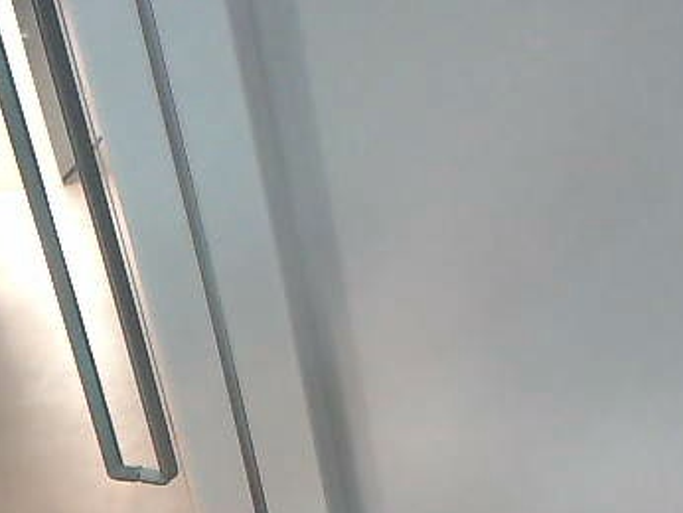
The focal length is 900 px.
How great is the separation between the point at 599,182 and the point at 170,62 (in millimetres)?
126

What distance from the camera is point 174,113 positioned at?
27.0 centimetres

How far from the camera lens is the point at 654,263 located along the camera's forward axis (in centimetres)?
22.9

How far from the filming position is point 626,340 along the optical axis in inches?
9.37

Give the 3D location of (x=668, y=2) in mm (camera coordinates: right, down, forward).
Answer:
(76, -59, 210)

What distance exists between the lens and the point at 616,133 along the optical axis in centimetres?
22.3

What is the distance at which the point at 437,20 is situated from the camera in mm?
234

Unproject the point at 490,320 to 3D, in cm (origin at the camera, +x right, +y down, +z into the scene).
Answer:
(4.3, 1.8, 25.3)

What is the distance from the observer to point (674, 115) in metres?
0.216

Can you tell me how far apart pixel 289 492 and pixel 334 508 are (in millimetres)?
16

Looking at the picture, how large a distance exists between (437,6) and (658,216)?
0.078m

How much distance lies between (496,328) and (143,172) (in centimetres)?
11.6

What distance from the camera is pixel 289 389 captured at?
28.5cm

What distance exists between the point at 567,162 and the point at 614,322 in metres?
0.045

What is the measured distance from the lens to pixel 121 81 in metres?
0.271

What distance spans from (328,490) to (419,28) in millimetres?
148

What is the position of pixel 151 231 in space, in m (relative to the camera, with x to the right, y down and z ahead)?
(-0.059, -0.007, 0.283)

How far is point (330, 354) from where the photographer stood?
277mm
